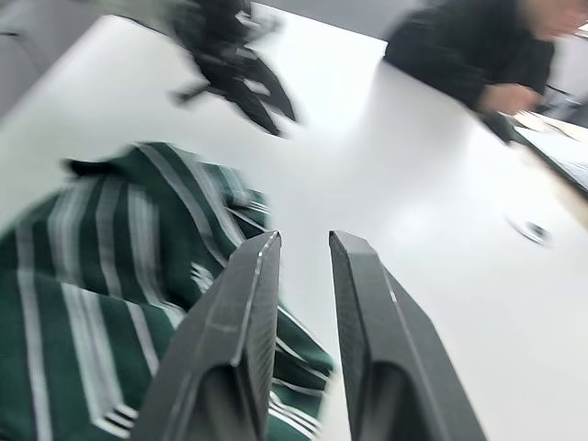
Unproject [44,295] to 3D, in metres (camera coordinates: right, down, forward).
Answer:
(-0.149, 0.037, 0.163)

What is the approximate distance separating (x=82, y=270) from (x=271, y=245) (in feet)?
0.547

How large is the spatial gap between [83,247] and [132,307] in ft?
0.193

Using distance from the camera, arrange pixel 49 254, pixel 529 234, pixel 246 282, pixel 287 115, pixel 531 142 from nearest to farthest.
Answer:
pixel 246 282, pixel 49 254, pixel 287 115, pixel 529 234, pixel 531 142

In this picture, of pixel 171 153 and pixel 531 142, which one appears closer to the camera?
pixel 171 153

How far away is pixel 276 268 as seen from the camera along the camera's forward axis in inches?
3.27

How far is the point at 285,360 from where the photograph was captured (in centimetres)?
17.8

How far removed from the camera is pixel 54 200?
206mm

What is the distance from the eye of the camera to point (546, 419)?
0.678ft

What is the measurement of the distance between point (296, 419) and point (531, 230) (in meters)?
0.397

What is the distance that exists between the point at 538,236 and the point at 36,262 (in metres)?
0.524

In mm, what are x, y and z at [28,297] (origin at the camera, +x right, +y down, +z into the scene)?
(-156, 37, 160)

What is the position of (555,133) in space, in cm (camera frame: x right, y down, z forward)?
(68.8, -26.5, 73.6)

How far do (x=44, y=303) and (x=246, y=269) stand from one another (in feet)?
0.537

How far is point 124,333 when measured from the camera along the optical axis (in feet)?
0.523

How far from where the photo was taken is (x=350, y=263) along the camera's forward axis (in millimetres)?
72

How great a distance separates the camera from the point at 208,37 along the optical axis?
236mm

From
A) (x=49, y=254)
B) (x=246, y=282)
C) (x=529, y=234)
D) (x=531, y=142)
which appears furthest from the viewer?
(x=531, y=142)

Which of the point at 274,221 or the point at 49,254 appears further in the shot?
the point at 274,221

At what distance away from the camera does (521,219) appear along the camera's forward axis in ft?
1.269

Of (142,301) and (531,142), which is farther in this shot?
(531,142)

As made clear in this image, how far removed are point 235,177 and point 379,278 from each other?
231mm

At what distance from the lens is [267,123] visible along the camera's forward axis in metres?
0.251
